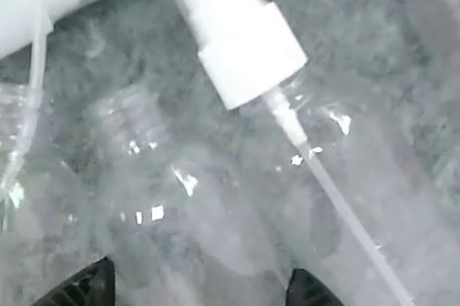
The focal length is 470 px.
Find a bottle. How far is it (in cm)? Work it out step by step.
Position in the image: (349, 197)
Edges: (263, 200), (391, 123)
Apparent span = √((391 − 263)² + (200 − 123)²) = 149 px
Actual span ≈ 4.7 cm
Depth = focal length × actual span / apparent span = 470 × 4.7 / 149 = 14.8 cm
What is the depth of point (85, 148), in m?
0.141
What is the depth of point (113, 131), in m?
0.140
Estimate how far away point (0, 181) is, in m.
0.140
